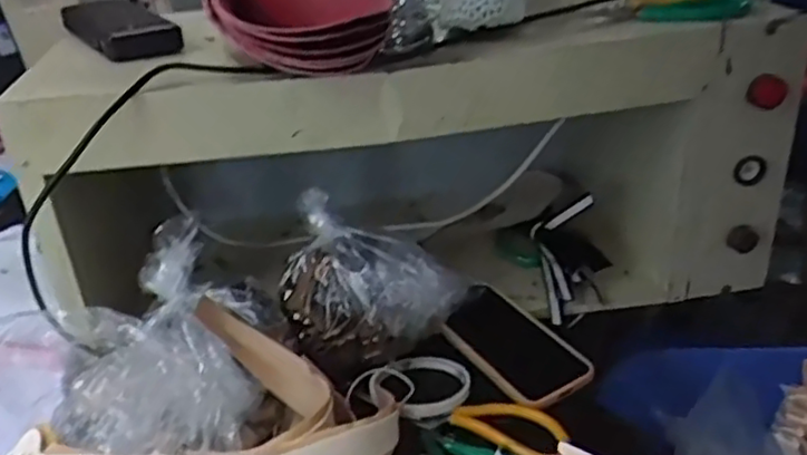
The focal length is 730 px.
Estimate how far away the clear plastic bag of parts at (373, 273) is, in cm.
65.0
